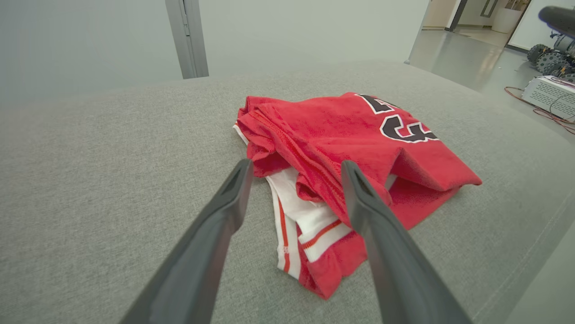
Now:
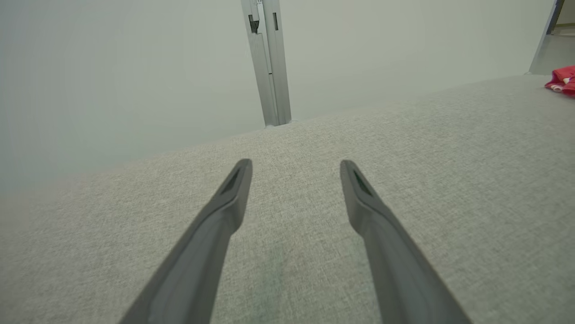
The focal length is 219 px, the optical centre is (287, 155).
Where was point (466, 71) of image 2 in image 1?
[357, 55]
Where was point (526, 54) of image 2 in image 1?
[403, 46]
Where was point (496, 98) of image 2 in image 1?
[336, 72]
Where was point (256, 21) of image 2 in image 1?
out of view
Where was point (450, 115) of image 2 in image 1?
[298, 79]
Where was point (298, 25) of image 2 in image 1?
out of view
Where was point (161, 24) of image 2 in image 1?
out of view
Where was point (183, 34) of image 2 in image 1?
out of view
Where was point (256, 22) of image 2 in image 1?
out of view
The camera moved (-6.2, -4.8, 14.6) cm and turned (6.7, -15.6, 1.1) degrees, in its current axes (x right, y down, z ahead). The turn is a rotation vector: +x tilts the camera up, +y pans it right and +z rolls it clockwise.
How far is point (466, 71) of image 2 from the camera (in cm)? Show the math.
Same point in image 1: (357, 55)
Lens distortion: too large to triangulate
Depth ≈ 70.1 cm
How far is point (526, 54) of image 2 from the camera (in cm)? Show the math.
Same point in image 1: (403, 46)
Lens distortion: too large to triangulate
Depth ≈ 73.7 cm
